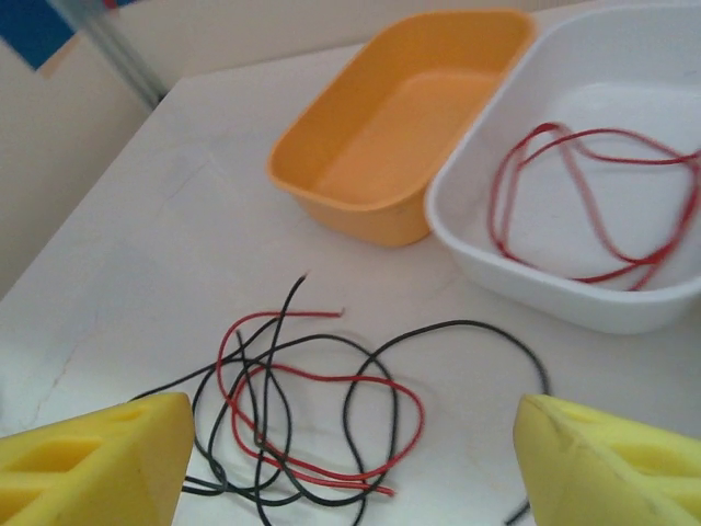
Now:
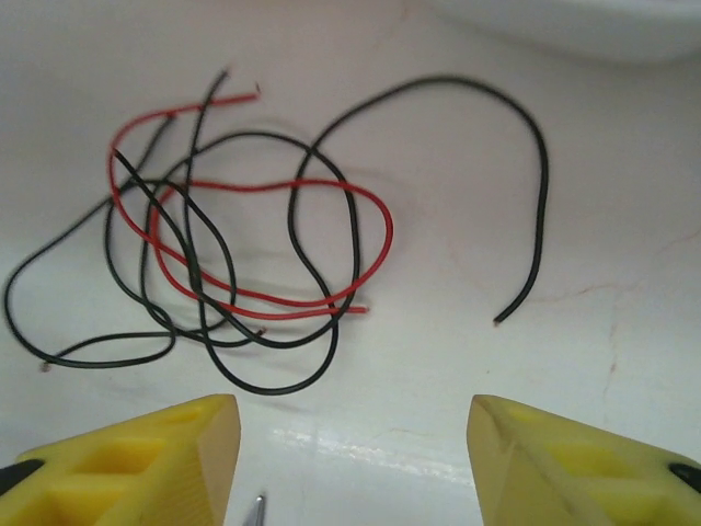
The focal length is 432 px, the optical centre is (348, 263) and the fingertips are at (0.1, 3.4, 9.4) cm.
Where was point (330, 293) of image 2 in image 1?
[364, 471]
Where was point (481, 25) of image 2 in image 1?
[503, 294]
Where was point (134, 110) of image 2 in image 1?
[256, 308]
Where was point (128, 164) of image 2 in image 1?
[240, 342]
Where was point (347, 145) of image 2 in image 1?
[399, 357]
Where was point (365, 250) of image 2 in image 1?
[400, 437]
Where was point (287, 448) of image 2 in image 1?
out of view
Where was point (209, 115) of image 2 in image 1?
[304, 321]
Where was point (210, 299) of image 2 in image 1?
[266, 458]
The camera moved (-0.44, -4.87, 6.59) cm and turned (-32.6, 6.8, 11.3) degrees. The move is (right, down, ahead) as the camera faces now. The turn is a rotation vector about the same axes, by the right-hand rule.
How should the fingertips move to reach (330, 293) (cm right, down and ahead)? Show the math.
Match in image 1: (364, 471)
Lens distortion: small
With the camera's turn undone = (364, 471) rotated by (32.6, -6.8, -11.3) degrees = (326, 211)
Parallax in y = 211 − 293 = -82 px
Pixels from centre = 211 − 263 = -52 px
Depth = (focal length × move down − pixels from centre × move ahead) / parallax = (432 × (-4.87) − (-52) × 6.59) / (-82) = (-2103.84 − (-342.68)) / (-82) = -1761.16 / (-82) = 21.5 cm
Right of the camera = (x − centre x) × depth / focal length = (330 − 348) × 21.5 / 432 = -0.9 cm
Down from the camera = (y − centre y) × depth / focal length = (293 − 263) × 21.5 / 432 = 1.5 cm
From the fingertips = (right, down, depth) − fingertips = (-0.9, 1.5, 21.5) − (0.1, 3.4, 9.4) = (-1.0, -1.9, 12.1) cm
Between the fingers? no
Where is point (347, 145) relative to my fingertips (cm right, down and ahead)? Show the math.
Match in image 1: (399, 357)
Lens distortion: small
With the camera's turn undone = (399, 357) rotated by (32.6, -6.8, -11.3) degrees = (340, 97)
Parallax in y = 97 − 145 = -48 px
Pixels from centre = 97 − 263 = -166 px
Depth = (focal length × move down − pixels from centre × move ahead) / parallax = (432 × (-4.87) − (-166) × 6.59) / (-48) = (-2103.84 − (-1093.94)) / (-48) = -1009.9 / (-48) = 21.0 cm
Right of the camera = (x − centre x) × depth / focal length = (347 − 348) × 21.0 / 432 = 0.0 cm
Down from the camera = (y − centre y) × depth / focal length = (145 − 263) × 21.0 / 432 = -5.7 cm
From the fingertips = (right, down, depth) − fingertips = (0.0, -5.7, 21.0) − (0.1, 3.4, 9.4) = (-0.1, -9.1, 11.6) cm
Between the fingers? no
